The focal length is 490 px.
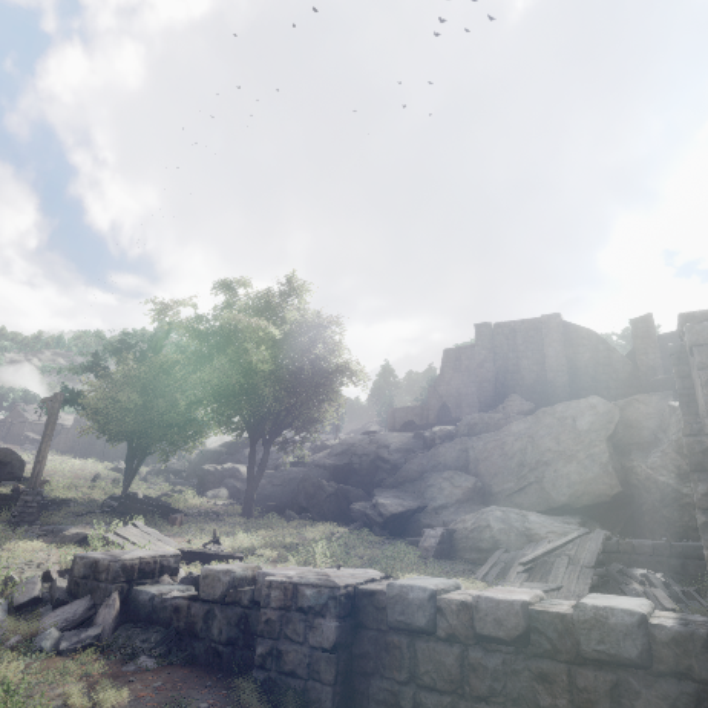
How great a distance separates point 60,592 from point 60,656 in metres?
1.85

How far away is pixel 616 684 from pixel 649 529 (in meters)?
18.9

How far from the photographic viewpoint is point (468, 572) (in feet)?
53.5

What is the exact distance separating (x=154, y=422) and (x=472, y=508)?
61.5 ft

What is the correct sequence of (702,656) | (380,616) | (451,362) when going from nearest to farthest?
(702,656), (380,616), (451,362)

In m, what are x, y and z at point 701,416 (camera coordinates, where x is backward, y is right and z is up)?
(-10.99, 8.19, -1.46)

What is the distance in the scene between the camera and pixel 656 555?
53.4 feet

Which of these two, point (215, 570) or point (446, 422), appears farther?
point (446, 422)

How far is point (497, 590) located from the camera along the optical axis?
5924 mm

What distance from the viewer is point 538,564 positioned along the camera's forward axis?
47.6 ft

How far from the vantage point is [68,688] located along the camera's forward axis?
6.87 metres

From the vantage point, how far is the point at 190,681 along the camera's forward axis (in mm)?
7230

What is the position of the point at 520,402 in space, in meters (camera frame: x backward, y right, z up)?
(-29.45, 10.25, -2.90)

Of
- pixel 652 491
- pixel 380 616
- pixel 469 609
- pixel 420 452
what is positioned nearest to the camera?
pixel 469 609

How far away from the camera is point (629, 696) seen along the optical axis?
4.73m

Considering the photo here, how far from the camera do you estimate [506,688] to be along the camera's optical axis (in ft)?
17.6

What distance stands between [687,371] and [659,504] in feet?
32.4

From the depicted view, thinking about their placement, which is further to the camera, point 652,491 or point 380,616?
point 652,491

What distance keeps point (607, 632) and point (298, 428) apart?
27.4 m

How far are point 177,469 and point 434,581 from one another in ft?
180

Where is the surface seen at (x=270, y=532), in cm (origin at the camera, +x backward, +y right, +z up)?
(-2135, -328, -724)

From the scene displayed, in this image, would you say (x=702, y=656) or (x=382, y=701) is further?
(x=382, y=701)

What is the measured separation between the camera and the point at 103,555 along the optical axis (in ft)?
31.2
